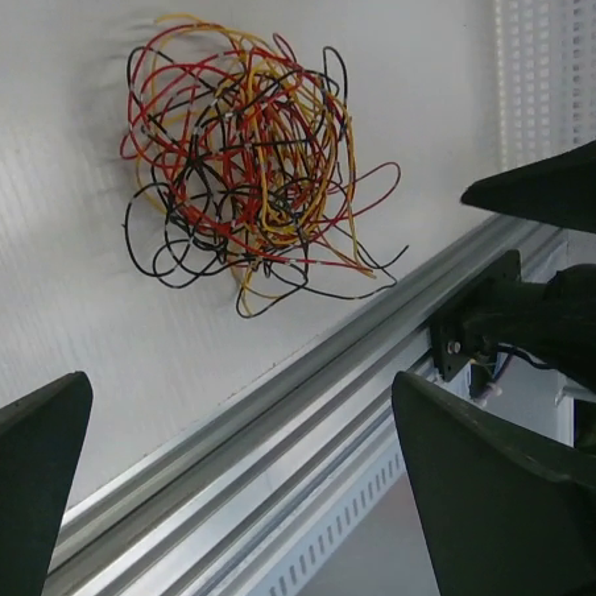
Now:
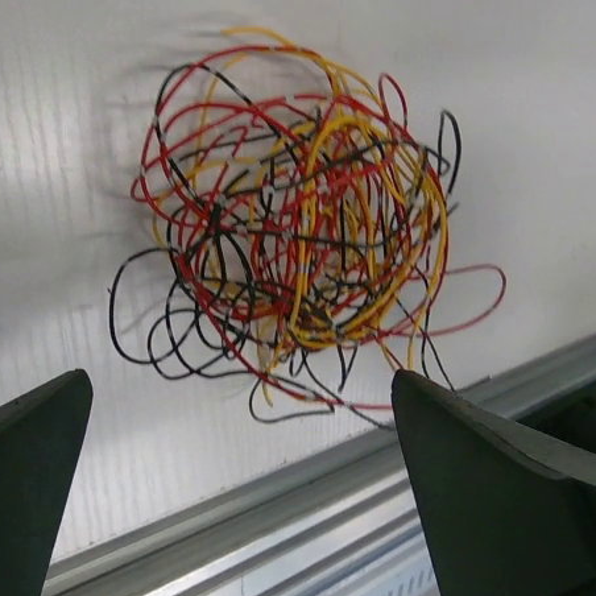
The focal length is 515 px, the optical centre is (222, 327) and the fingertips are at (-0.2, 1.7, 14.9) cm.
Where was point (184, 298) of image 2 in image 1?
[176, 224]
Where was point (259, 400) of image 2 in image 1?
[242, 306]
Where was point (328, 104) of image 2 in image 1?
[248, 55]
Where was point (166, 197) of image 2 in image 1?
[148, 147]
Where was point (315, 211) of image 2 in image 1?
[259, 128]
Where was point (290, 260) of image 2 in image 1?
[252, 168]
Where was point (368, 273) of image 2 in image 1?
[306, 171]
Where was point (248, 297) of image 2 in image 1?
[229, 202]
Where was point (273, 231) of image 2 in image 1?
[238, 146]
